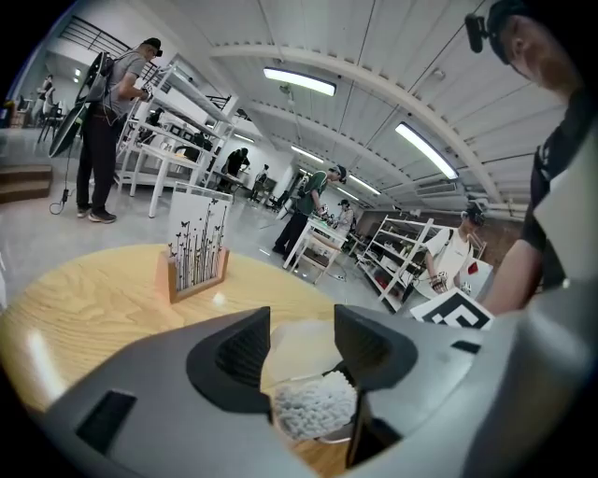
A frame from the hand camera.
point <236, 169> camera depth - 3.51 meters.
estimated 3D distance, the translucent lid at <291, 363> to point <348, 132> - 3.76 meters.
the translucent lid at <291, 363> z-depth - 0.16 meters.
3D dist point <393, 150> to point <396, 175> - 0.78 meters.
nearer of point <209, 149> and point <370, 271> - Point <209, 149>.
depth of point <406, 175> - 2.90 meters.
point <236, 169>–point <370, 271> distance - 4.64 meters.
